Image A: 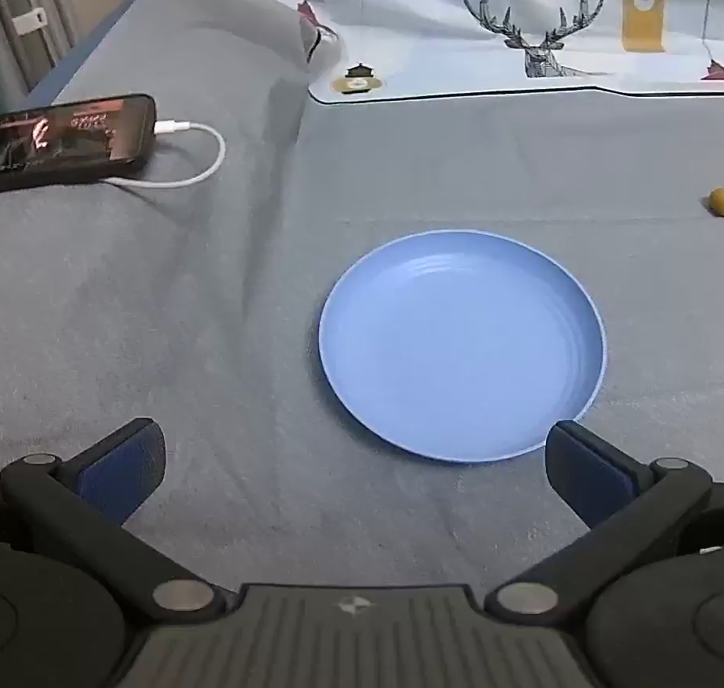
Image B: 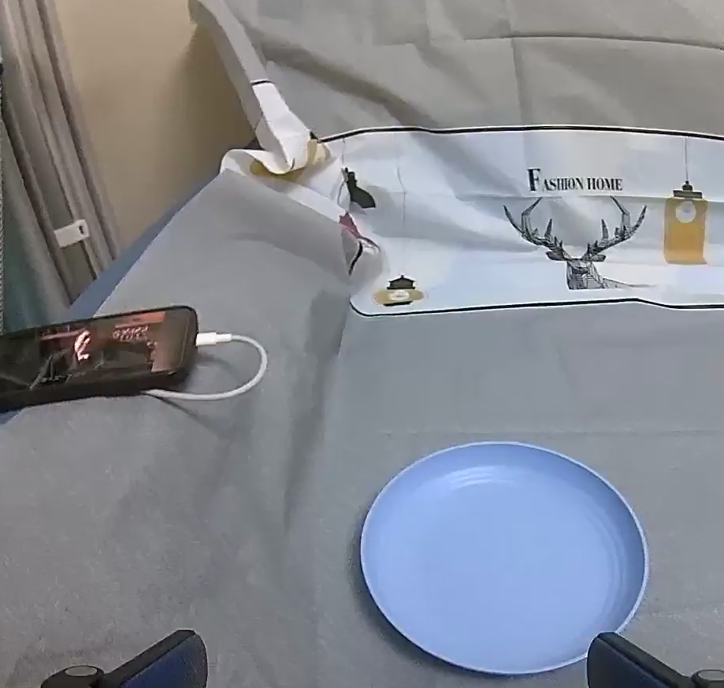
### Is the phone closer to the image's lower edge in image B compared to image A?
Yes

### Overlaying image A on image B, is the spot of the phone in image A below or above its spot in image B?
Above

